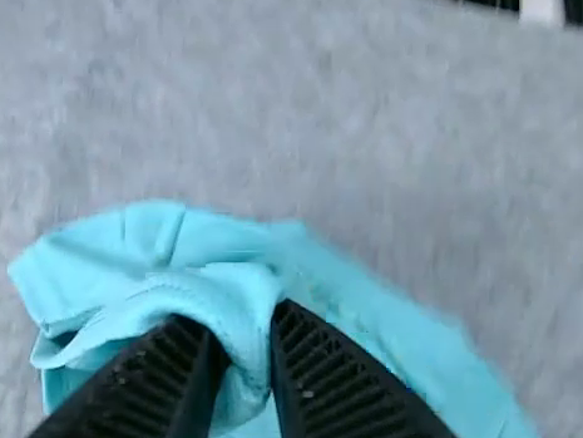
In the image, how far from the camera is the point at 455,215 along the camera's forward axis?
0.369m

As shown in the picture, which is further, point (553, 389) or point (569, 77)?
point (569, 77)

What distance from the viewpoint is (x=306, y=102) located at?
376mm

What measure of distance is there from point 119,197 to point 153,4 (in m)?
0.139

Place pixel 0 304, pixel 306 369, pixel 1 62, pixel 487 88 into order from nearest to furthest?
pixel 306 369 < pixel 0 304 < pixel 1 62 < pixel 487 88

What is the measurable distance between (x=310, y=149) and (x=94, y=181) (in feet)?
0.444

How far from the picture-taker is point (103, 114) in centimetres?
35.3

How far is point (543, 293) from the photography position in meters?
0.364

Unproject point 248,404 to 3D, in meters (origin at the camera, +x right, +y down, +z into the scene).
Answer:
(-0.010, 0.042, 0.131)

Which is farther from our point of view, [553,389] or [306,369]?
[553,389]

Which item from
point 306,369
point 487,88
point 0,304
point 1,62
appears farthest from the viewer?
point 487,88

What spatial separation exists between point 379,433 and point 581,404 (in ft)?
1.025

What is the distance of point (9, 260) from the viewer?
0.319 m

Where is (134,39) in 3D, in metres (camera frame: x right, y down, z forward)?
(-0.103, -0.118, 0.372)

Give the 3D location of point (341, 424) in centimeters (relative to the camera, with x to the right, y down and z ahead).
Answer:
(0.8, 3.2, 9.2)

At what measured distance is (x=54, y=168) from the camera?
339 mm

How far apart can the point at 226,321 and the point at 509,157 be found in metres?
0.315

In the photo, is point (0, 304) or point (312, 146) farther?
point (312, 146)

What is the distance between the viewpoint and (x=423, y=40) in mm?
402

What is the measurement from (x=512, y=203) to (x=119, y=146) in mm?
253

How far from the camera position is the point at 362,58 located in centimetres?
39.2

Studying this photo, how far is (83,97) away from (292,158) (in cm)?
13.8

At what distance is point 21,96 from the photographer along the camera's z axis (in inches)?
13.76
